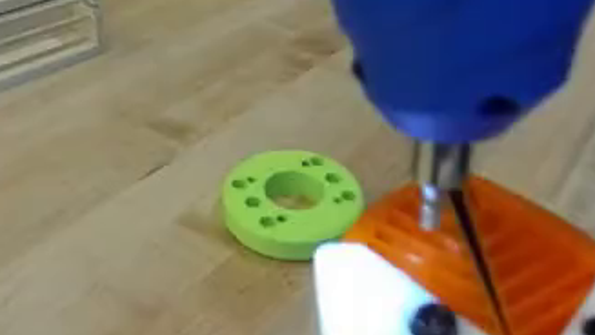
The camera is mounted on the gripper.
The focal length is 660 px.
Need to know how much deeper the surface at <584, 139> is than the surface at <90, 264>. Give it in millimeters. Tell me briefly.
145 mm, approximately.
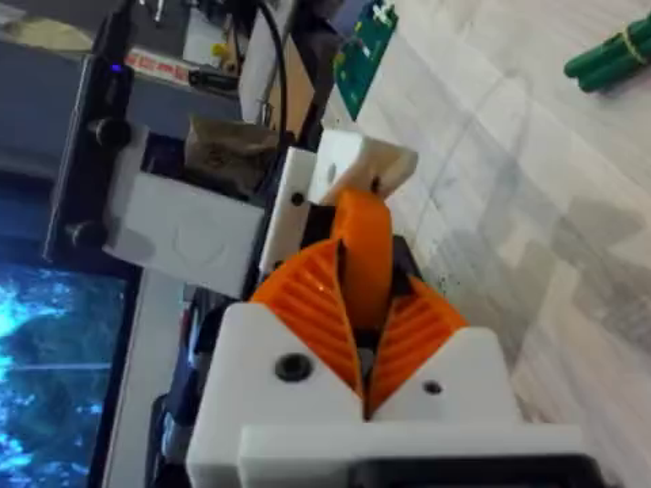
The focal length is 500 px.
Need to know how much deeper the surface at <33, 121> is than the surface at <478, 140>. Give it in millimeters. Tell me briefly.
2210 mm, approximately.
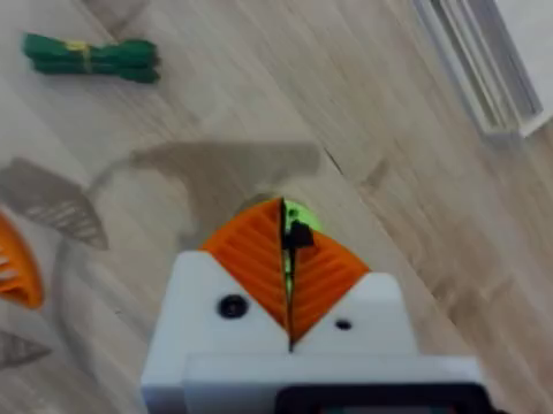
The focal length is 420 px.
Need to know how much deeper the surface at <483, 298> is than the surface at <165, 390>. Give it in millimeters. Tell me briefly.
357 mm, approximately.
